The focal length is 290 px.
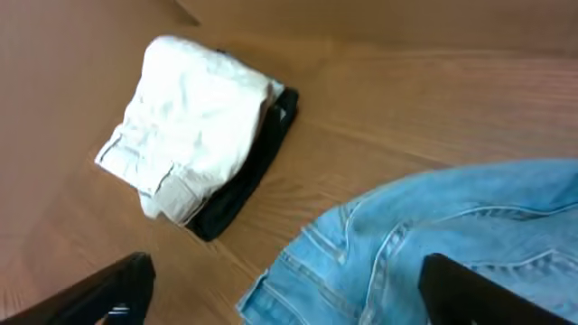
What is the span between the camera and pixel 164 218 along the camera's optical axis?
19.34 inches

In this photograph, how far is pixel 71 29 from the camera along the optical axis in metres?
0.61

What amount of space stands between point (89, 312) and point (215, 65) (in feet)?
1.30

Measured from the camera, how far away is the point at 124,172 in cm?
43.2

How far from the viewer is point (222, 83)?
15.71 inches

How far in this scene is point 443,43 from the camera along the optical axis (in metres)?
0.39

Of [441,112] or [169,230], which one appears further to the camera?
[169,230]

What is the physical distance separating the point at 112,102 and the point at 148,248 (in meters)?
0.42

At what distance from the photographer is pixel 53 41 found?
59.8 centimetres

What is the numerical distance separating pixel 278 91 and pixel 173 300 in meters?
0.34

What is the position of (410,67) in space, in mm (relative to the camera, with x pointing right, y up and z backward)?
(168, 127, -395)

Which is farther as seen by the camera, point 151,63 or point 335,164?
point 151,63

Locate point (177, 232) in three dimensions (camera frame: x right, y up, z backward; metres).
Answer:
(-0.173, -0.114, -0.466)

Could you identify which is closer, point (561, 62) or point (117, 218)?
point (561, 62)

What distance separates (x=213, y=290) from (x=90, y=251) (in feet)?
1.02

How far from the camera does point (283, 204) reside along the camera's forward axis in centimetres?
39.8

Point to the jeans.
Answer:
[452, 244]

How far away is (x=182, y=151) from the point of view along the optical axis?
1.350ft
